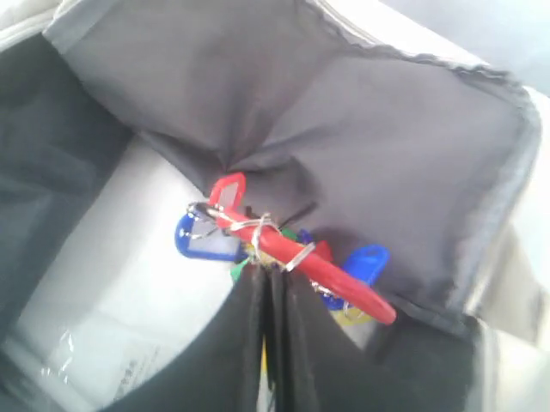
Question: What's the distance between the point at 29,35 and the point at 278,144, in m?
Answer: 0.16 m

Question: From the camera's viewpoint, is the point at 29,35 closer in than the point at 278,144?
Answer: yes

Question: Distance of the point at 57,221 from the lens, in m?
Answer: 0.26 m

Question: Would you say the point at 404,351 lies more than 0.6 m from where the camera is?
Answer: no

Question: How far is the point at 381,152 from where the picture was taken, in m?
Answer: 0.28 m

